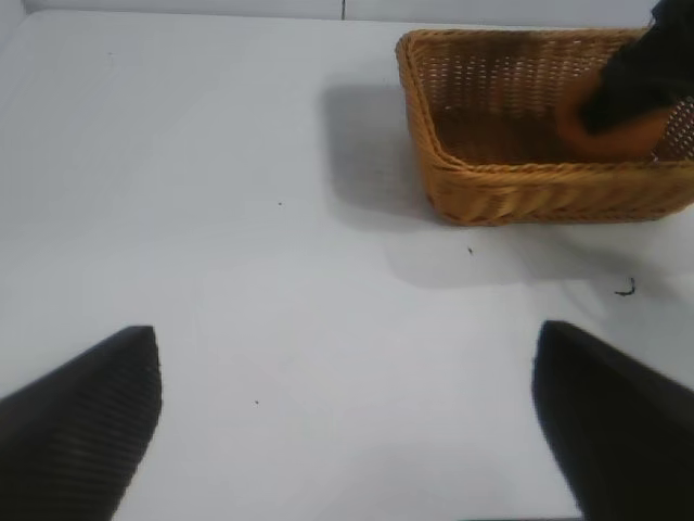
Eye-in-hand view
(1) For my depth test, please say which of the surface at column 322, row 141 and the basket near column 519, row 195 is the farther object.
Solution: The surface at column 322, row 141
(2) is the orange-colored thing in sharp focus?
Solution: No, it looks soft and blurry.
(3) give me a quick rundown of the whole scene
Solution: A brown basket sits at the upper right of a mostly bare white surface, with a rounded orange-colored object inside and something black reaching in over it. Two dark gripper fingers show at the lower left and lower right, and there are a few small dark marks on the surface.
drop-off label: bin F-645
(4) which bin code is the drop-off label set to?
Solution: F-645
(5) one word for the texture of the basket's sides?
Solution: Woven
